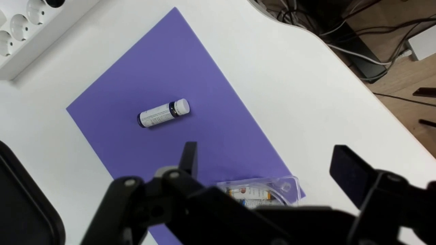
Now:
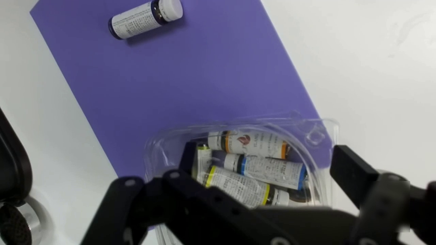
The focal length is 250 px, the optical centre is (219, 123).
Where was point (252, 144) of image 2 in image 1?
[247, 192]
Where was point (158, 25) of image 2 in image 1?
[173, 118]
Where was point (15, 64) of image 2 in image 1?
[51, 146]
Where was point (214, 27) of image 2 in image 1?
[212, 116]
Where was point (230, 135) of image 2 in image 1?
[232, 189]
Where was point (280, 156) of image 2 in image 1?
[267, 197]
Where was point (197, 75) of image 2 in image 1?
[202, 147]
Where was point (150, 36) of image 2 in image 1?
[166, 123]
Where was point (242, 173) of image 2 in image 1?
hidden
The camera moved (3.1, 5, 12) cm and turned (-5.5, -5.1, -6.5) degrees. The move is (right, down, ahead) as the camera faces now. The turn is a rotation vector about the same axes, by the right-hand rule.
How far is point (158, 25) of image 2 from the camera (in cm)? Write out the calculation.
Same point in image 1: (173, 118)
Lens distortion: small
With the camera's turn undone = (173, 118) rotated by (5.5, 5.1, 6.5) degrees = (198, 90)
Disparity in y = 90 - 25 = 65 px
Pixels from centre = 90 - 123 = -33 px
Depth = (focal length * move down - pixels from centre * move ahead) / disparity = (250 * 5 - (-33) * 12) / 65 = (1250 - (-396)) / 65 = 1646 / 65 = 25.3 cm
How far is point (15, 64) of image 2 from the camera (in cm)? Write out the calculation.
Same point in image 1: (51, 146)
Lens distortion: small
With the camera's turn undone = (51, 146) rotated by (5.5, 5.1, 6.5) degrees = (82, 104)
Disparity in x = 82 - 15 = 67 px
Pixels from centre = 82 - 219 = -137 px
Depth = (focal length * move right - pixels from centre * move ahead) / disparity = (250 * 3.1 - (-137) * 12) / 67 = (775 - (-1644)) / 67 = 2419 / 67 = 36.1 cm
